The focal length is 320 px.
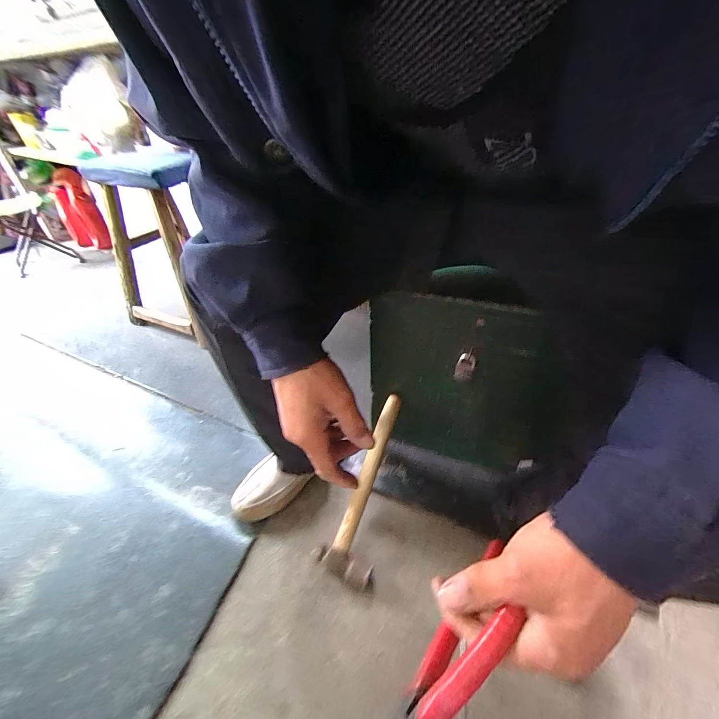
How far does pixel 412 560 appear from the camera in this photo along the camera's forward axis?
539 millimetres

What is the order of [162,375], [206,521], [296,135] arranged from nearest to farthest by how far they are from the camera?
[296,135] < [206,521] < [162,375]

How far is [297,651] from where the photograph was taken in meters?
0.451

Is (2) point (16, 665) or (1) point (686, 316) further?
(2) point (16, 665)

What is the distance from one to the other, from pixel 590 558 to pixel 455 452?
47.0 cm

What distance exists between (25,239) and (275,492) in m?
1.003

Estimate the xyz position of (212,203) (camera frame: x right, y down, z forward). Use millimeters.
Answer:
(-135, -143, 292)

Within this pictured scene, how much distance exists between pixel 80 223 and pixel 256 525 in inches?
46.72

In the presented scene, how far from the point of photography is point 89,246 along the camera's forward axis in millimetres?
1138

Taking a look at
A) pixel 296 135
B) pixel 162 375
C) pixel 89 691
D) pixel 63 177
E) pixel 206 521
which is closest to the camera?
pixel 296 135

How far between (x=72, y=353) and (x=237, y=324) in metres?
0.777

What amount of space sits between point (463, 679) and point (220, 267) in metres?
0.335

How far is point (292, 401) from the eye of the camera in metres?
0.290

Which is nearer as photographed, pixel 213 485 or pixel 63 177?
pixel 213 485

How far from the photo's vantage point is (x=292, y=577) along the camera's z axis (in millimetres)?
519

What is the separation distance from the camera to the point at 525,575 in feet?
0.582

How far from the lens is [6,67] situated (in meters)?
0.961

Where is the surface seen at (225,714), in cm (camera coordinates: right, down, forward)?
(-16.9, 44.7, 40.1)

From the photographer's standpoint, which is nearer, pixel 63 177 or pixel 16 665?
pixel 16 665

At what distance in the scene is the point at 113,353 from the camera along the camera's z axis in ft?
2.795

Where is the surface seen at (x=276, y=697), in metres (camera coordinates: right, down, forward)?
(-0.109, 0.440, 0.415)

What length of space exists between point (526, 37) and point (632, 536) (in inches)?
9.26

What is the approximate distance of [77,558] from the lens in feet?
1.678
